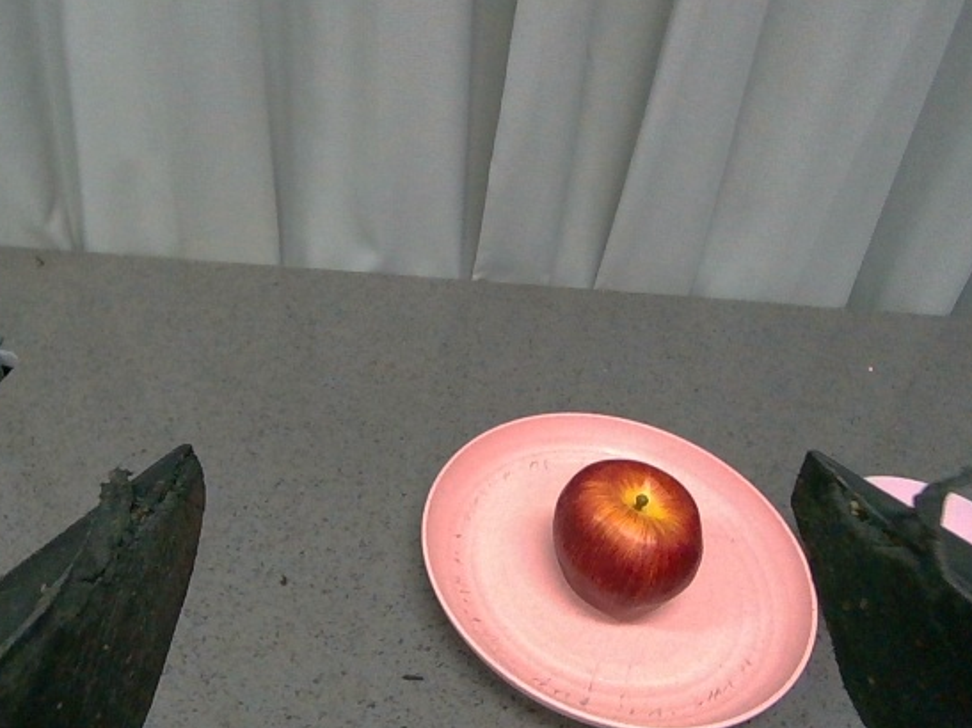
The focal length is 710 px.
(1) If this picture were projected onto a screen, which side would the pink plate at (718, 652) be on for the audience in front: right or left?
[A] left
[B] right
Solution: B
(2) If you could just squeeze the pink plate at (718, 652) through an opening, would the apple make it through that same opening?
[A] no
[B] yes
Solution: B
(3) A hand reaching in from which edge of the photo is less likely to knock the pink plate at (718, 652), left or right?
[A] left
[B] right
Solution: A
